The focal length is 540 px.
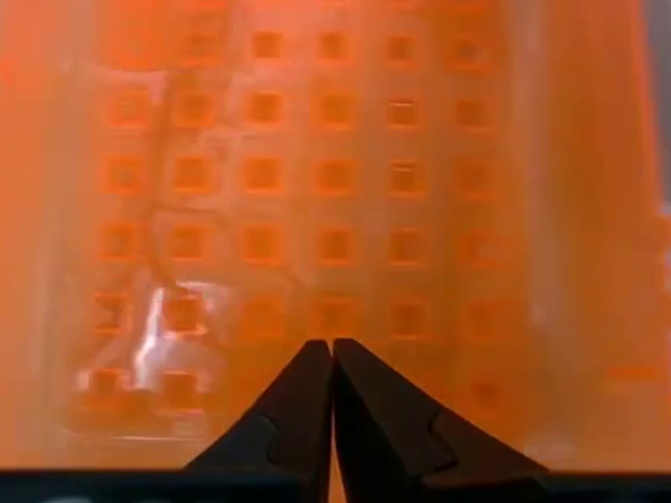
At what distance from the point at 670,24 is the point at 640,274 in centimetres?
6.9

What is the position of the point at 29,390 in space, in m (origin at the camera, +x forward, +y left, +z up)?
(0.117, 0.071, -0.032)

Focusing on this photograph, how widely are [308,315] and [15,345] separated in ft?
0.23

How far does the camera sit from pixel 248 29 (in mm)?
140

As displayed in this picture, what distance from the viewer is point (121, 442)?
4.54 inches

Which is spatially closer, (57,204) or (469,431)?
(469,431)

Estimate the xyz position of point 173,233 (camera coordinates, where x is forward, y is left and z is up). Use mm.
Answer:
(127, 39, 4)

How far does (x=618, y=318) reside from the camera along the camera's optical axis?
133mm

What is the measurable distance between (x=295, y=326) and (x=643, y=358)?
81mm

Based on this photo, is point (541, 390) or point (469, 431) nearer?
point (469, 431)

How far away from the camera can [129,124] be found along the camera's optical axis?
132mm

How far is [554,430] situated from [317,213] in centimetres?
7.4

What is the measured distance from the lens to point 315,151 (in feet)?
0.44

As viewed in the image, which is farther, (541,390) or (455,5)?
(455,5)

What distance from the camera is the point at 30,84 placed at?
134mm

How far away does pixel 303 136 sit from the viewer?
0.442ft

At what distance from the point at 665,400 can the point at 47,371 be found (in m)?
0.14

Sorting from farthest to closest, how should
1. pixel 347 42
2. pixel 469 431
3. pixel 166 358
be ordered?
pixel 347 42 > pixel 166 358 > pixel 469 431

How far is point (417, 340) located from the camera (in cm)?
12.6

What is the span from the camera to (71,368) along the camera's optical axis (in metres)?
0.12

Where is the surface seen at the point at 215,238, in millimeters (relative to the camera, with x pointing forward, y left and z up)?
(127, 29, 3)

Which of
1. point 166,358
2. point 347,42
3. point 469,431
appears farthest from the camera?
point 347,42

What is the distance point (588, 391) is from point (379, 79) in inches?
3.54
